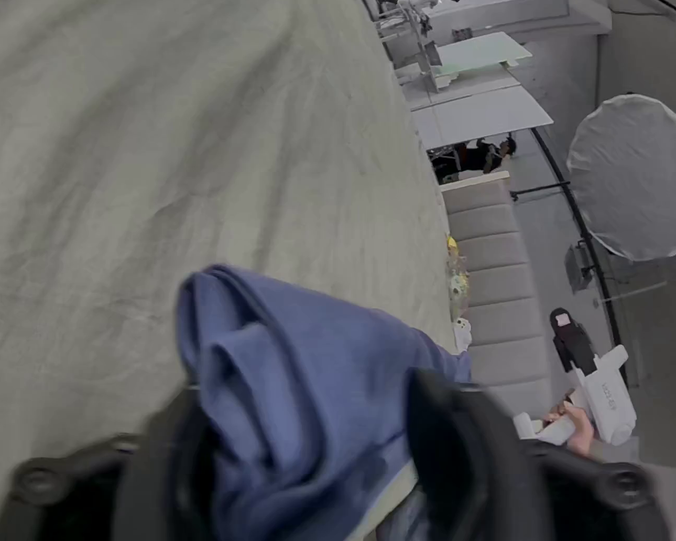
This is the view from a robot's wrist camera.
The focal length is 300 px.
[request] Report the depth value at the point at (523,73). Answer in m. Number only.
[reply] 4.96
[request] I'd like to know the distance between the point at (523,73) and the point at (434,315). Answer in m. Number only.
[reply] 7.50
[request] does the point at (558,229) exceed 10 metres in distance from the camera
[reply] nope
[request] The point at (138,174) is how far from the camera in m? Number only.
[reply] 0.07
